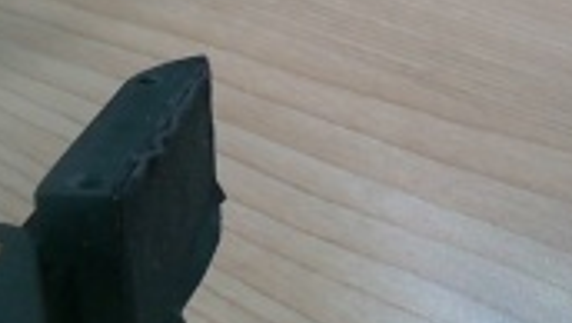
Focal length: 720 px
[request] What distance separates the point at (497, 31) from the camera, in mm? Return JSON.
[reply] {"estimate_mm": 184}
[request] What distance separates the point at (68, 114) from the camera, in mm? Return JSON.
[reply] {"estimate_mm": 219}
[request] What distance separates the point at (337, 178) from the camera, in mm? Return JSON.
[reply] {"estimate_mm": 174}
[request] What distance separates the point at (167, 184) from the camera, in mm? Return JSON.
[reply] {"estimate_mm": 80}
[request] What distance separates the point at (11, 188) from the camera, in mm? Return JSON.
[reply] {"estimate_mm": 208}
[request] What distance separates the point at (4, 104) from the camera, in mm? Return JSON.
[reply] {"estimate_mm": 232}
